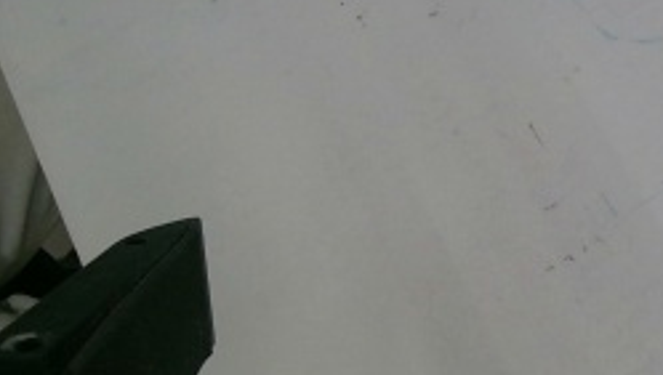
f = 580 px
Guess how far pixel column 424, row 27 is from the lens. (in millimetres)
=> I'd estimate 321 millimetres.
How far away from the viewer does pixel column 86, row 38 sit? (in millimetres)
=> 346 millimetres from the camera.
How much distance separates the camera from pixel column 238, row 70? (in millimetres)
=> Roughly 328 millimetres.
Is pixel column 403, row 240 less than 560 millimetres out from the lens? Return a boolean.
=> true
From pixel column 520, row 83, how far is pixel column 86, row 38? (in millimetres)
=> roughly 241 millimetres
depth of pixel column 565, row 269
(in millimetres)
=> Maybe 273 millimetres.
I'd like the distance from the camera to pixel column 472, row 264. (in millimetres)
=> I'd say 280 millimetres.
